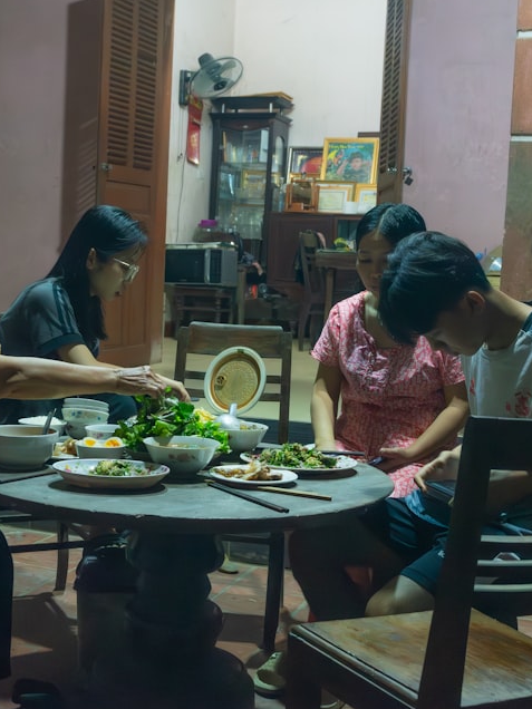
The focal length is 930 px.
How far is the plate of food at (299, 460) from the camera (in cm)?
203.1
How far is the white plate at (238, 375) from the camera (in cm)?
241.4
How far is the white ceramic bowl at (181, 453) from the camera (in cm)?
189.2
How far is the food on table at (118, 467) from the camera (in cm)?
181.3
